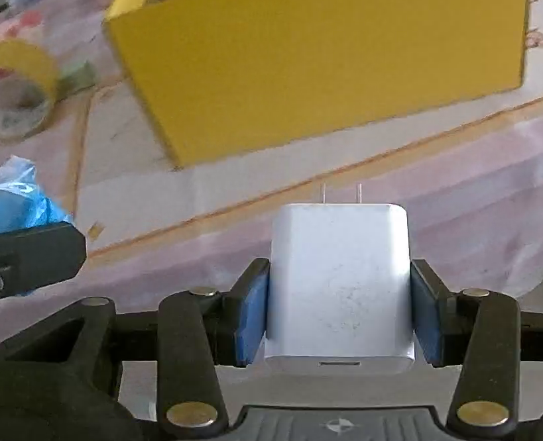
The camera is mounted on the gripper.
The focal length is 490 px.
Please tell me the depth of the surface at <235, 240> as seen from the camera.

11.2 inches

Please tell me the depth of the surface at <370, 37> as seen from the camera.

10.2 inches

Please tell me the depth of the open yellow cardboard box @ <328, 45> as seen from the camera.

10.3 inches

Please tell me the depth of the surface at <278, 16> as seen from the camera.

9.6 inches

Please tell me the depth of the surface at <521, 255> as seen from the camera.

13.0 inches

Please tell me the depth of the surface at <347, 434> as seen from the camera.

2.2 inches

